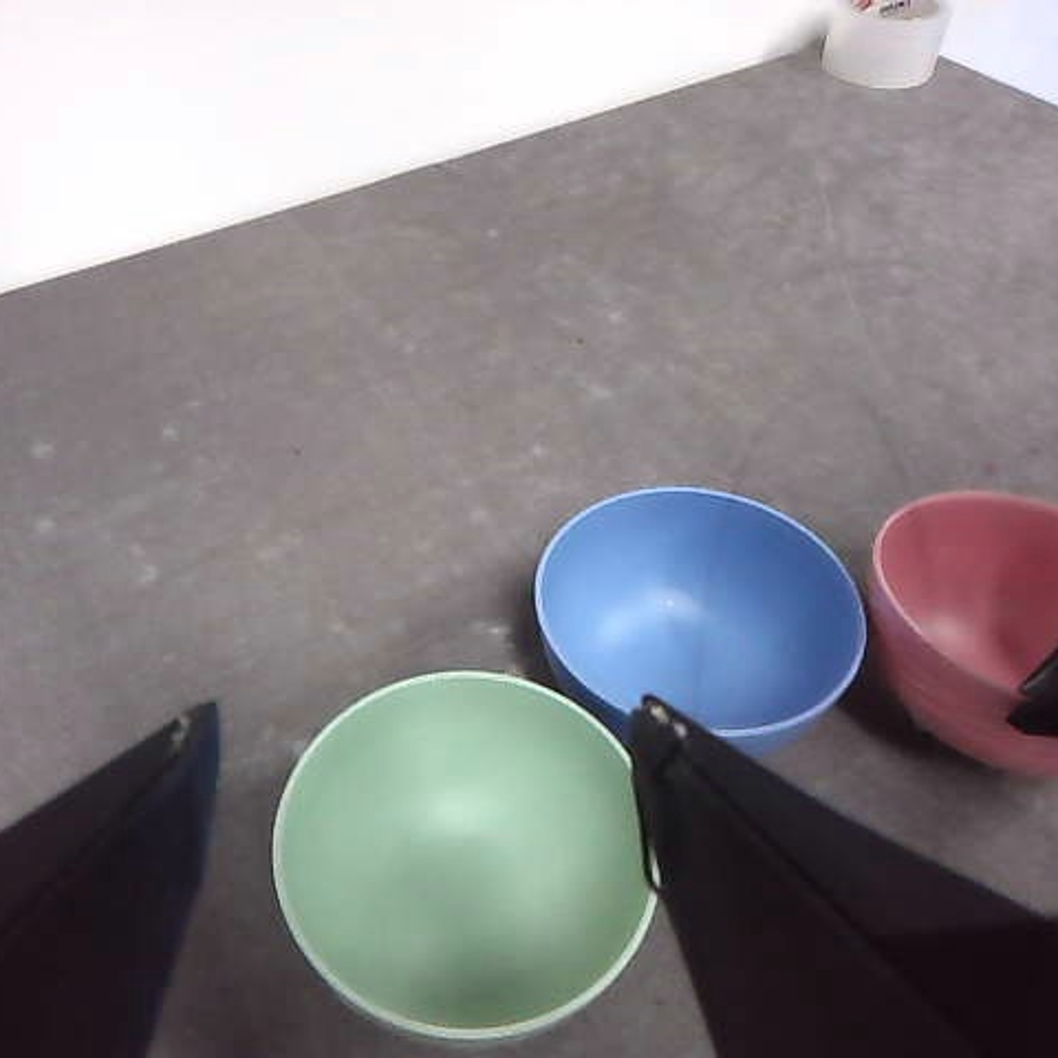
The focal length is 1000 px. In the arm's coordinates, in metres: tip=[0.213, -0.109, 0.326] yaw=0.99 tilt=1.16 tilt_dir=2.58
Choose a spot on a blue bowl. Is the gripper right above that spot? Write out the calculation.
Blue bowl: at (691, 596)
Spot straight below the gripper: below the image
Error right in the image ≈ 0.129 m
Error up in the image ≈ 0.282 m
Image right, in the arm's axes = (cos(yaw), sin(yaw)) = (cos(0.99), sin(0.99)) = (0.549, 0.836)
Image up, in the arm's axes = (-sin(yaw), cos(yaw)) = (-0.836, 0.549)
Move = error right × image right + error up × image up = 0.129 × (0.549, 0.836) + 0.282 × (-0.836, 0.549) = (-0.165, 0.263) m
New position = tip + move = (0.213, -0.109) + (-0.165, 0.263) = (0.048, 0.154) m
Length of the move = √((-0.165)² + 0.263²) = 0.310 m
Lined up (within 0.02 m)? 0.310 ≥ 0.02, so no
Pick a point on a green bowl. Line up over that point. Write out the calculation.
Green bowl: at (466, 893)
Spot straight below the gripper: below the image
Error right in the image ≈ 0.005 m
Error up in the image ≈ 0.129 m
Image right, in the arm's axes = (cos(yaw), sin(yaw)) = (cos(0.99), sin(0.99)) = (0.549, 0.836)
Image up, in the arm's axes = (-sin(yaw), cos(yaw)) = (-0.836, 0.549)
Move = error right × image right + error up × image up = 0.005 × (0.549, 0.836) + 0.129 × (-0.836, 0.549) = (-0.105, 0.075) m
New position = tip + move = (0.213, -0.109) + (-0.105, 0.075) = (0.108, -0.034) m
Length of the move = √((-0.105)² + 0.075²) = 0.129 m
Lined up to begin with (within 0.02 m)? 0.129 ≥ 0.02, so no
